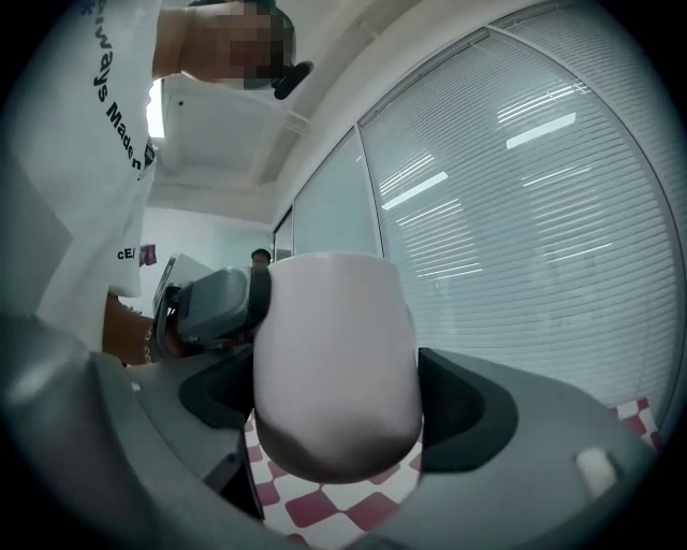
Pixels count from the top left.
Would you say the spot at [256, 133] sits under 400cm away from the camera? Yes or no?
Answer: Yes
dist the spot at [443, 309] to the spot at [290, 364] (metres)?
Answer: 0.610m
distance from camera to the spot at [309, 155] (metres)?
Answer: 1.673m
